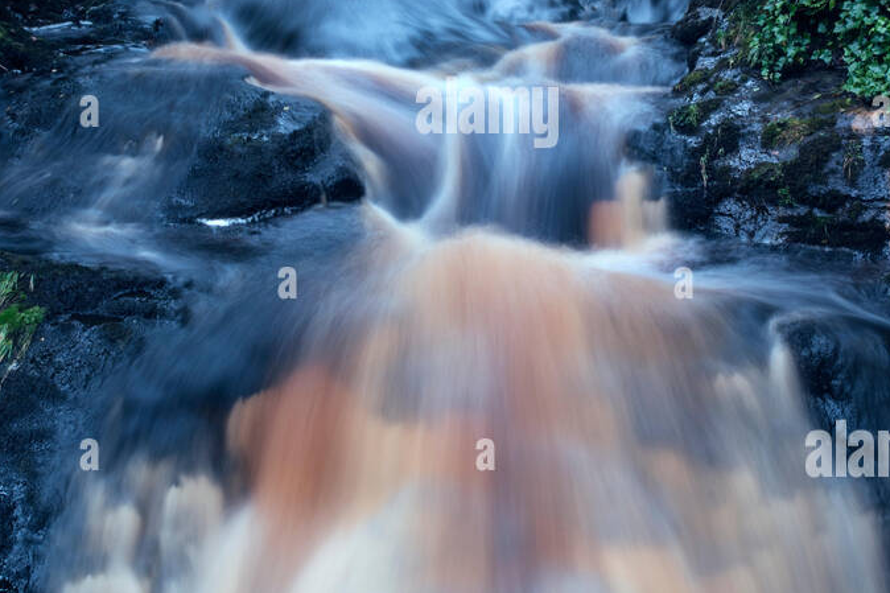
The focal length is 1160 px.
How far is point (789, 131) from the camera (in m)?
7.406
